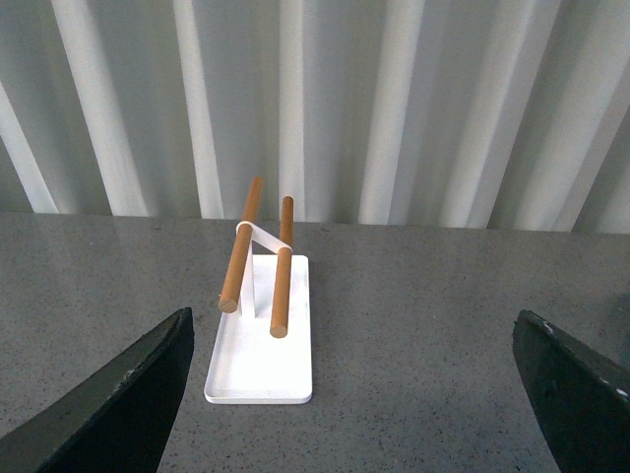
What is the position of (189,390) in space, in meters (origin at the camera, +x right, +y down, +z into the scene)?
(-0.128, 0.151, 0.398)

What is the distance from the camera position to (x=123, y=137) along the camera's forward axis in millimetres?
619

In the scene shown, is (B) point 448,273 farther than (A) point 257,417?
Yes

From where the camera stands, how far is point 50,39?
57.2cm

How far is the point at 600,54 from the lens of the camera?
552mm

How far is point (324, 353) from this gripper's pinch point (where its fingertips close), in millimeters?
363

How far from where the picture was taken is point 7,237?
635mm

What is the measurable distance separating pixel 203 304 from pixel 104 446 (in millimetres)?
462

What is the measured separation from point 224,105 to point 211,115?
0.03 m

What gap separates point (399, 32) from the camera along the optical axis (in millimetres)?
532

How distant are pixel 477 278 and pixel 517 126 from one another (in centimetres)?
25.1

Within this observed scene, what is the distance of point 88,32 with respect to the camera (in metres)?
0.53

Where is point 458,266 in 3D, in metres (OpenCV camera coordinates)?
(0.224, 0.038, 0.614)

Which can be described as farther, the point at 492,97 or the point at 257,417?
the point at 492,97

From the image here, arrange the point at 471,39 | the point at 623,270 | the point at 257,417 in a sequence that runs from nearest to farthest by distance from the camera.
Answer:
1. the point at 257,417
2. the point at 471,39
3. the point at 623,270

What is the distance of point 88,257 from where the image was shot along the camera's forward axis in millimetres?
596

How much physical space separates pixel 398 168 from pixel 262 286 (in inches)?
11.74

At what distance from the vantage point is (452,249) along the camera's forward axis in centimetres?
65.8

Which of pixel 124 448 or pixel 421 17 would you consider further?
pixel 421 17

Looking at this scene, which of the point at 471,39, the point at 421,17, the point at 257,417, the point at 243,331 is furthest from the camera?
the point at 471,39

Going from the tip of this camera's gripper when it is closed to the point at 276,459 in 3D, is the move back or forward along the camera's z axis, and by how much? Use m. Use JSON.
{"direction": "forward", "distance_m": 0.239}

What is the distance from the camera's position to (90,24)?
20.60 inches

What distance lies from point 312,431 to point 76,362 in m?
0.27

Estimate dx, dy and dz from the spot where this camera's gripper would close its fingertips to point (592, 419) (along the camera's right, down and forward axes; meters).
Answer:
(0.044, 0.013, -0.027)

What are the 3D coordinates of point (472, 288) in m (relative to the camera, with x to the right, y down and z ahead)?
(0.227, 0.067, 0.567)

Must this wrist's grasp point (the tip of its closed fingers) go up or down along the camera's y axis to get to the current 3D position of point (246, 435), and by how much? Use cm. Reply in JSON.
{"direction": "down", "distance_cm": 15.6}

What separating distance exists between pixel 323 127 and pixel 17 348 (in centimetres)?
49.3
